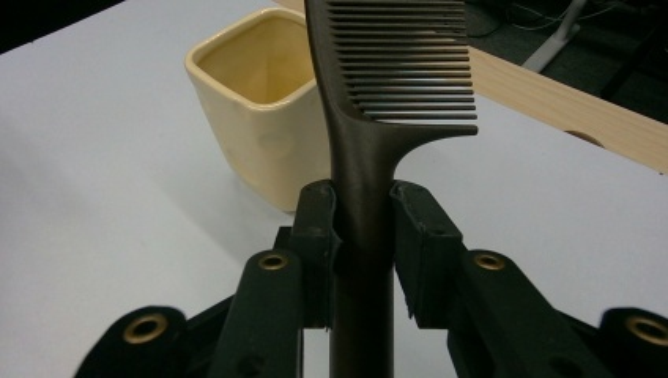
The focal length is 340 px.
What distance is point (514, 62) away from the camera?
1361mm

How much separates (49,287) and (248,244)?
13.9cm

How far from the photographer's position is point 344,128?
84mm

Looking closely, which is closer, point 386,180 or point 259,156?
point 386,180

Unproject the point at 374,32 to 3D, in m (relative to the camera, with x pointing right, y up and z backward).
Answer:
(0.011, 0.041, -0.089)

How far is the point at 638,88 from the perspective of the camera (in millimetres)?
1250

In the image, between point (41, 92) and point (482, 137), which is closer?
point (482, 137)

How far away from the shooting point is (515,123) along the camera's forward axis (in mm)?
304

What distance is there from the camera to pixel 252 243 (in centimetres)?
24.9

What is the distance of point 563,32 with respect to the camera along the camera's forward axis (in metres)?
1.341

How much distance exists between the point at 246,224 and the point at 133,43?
11.60 inches

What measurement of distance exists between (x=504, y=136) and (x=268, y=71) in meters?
0.206

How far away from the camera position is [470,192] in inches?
10.46

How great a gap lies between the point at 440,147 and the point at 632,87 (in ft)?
4.726

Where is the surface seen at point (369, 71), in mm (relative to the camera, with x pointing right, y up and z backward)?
(9, 30, -88)

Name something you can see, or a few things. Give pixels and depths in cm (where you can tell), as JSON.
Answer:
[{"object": "comb", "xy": [371, 118], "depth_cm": 8.6}, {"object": "cream cup", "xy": [260, 101]}]

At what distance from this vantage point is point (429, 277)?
0.069 m

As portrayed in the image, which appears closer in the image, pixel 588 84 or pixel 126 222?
pixel 126 222
